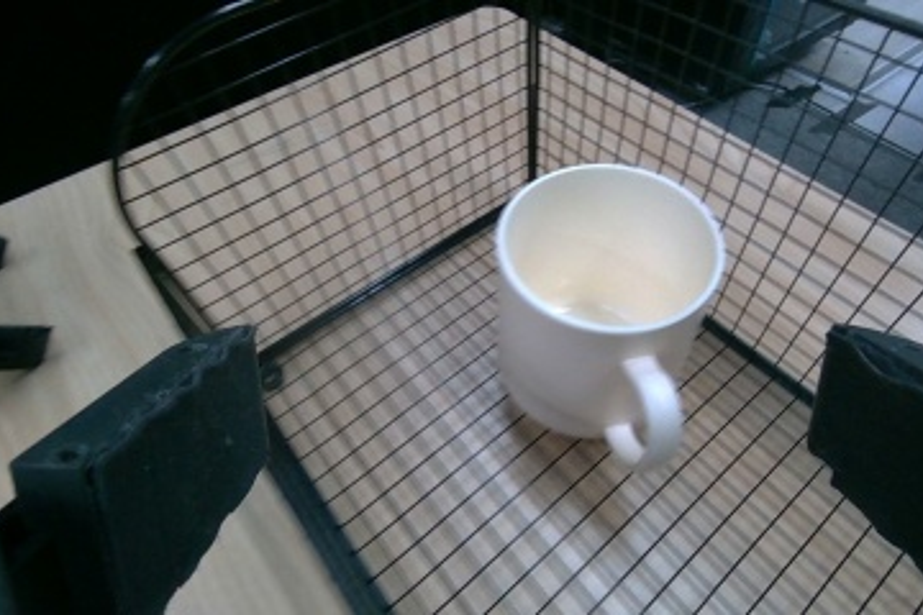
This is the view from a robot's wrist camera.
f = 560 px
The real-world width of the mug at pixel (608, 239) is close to 6.8 cm.
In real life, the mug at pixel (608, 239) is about 11.1 cm long.
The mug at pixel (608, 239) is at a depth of 24.9 cm.
